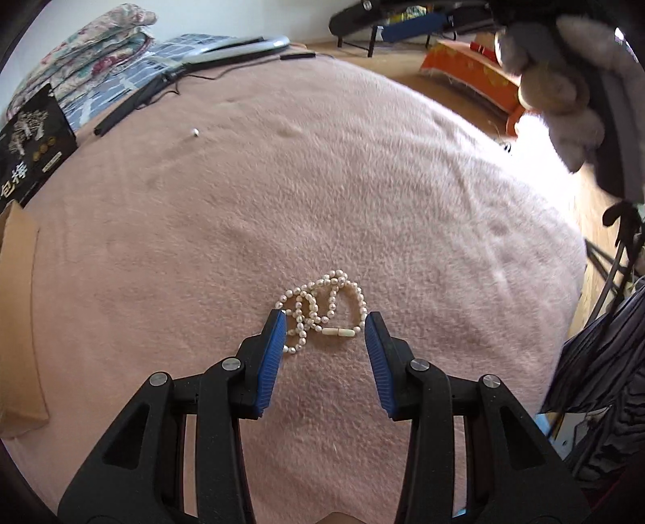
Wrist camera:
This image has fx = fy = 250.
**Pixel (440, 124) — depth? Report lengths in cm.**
About 27.5 centimetres

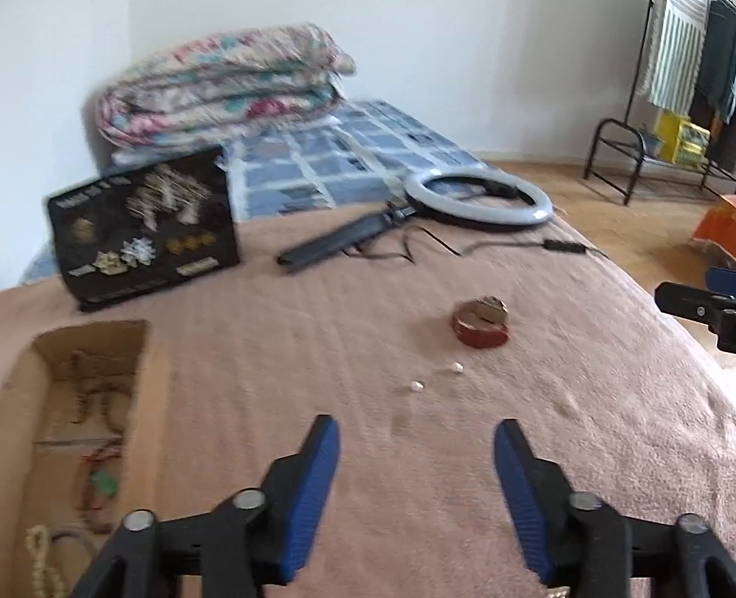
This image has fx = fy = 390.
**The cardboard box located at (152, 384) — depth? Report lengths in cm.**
About 26.5 centimetres

